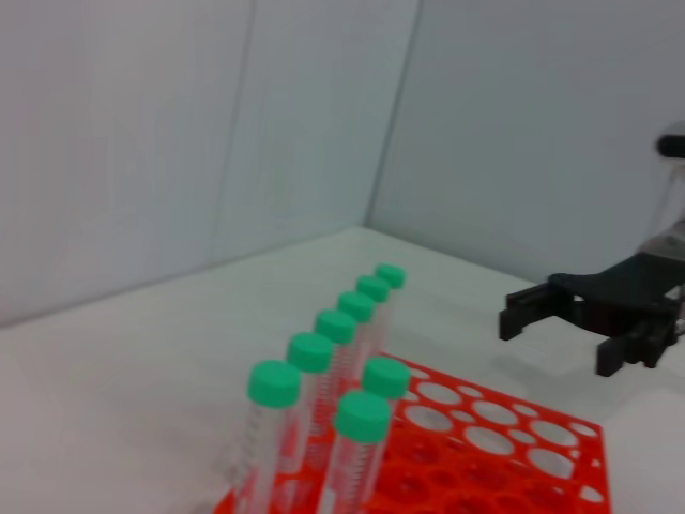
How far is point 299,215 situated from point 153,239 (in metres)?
0.25

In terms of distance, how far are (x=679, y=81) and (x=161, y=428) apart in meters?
0.72

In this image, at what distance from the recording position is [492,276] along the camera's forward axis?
0.90 metres

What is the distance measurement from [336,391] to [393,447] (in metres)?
0.04

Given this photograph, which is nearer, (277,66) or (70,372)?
(70,372)

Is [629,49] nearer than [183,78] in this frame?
No

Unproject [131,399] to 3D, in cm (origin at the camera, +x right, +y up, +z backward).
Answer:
(-13.3, -9.2, -42.9)

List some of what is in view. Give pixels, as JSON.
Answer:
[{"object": "test tube rack", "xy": [503, 449]}]

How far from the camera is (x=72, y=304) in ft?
1.74

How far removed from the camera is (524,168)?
0.89 m

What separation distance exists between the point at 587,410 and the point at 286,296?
297mm

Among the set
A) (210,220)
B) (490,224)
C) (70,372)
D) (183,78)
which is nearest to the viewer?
(70,372)

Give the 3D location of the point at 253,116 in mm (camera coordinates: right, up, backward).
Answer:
(-81, 142, -647)

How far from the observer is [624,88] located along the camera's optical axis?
81.9 cm

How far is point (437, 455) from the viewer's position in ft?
1.16

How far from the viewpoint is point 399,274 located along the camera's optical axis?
1.412ft

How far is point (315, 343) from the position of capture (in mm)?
299

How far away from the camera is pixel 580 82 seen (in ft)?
2.75
